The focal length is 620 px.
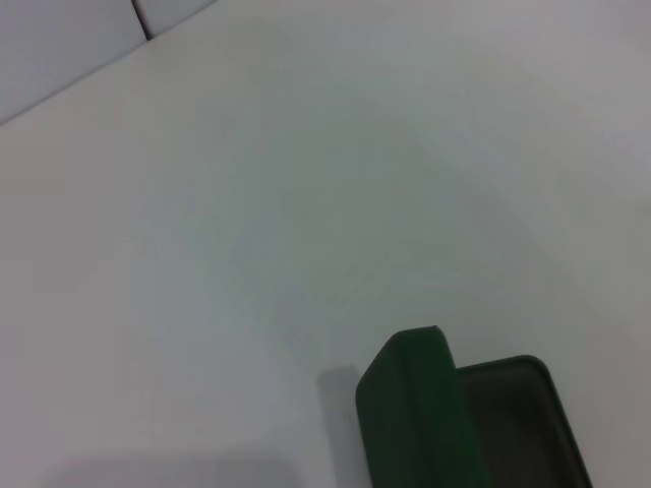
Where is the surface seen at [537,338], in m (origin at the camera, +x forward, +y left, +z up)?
(0.262, -0.092, -0.039)

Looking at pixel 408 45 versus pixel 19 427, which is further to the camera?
pixel 408 45

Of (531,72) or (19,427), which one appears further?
(531,72)

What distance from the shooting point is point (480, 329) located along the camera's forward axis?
0.264 metres

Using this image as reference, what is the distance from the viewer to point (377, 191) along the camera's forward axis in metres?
0.297

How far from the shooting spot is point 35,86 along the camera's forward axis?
308mm

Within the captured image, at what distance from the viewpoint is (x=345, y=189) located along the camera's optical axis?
0.976 feet

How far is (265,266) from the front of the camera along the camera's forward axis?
0.906ft

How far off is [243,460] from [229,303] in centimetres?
6.5

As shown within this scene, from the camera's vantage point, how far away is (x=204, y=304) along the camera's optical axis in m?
0.267

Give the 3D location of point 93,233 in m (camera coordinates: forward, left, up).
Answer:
(0.285, 0.103, 0.006)

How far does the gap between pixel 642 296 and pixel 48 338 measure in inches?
10.00

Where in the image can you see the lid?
(412, 417)

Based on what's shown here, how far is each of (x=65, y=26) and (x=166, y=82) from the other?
5.6 cm

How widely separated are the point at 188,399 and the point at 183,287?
1.95 inches

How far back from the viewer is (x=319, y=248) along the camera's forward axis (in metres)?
0.281

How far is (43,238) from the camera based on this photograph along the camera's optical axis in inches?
11.19
